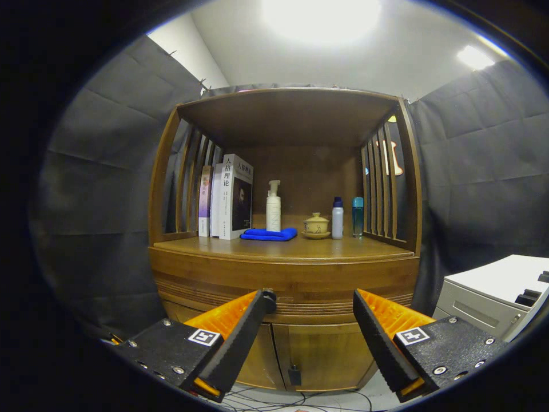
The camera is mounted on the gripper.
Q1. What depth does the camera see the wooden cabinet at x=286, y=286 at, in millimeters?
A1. 270 mm, roughly.

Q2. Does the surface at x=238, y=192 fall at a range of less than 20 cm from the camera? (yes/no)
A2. no

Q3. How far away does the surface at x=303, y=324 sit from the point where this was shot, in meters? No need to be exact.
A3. 0.26 m, roughly.

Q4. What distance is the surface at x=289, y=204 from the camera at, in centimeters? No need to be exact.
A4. 65 cm or so.

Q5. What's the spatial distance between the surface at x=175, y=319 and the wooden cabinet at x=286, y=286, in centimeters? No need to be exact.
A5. That's roughly 29 cm.

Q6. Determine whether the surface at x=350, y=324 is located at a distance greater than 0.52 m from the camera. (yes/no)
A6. no

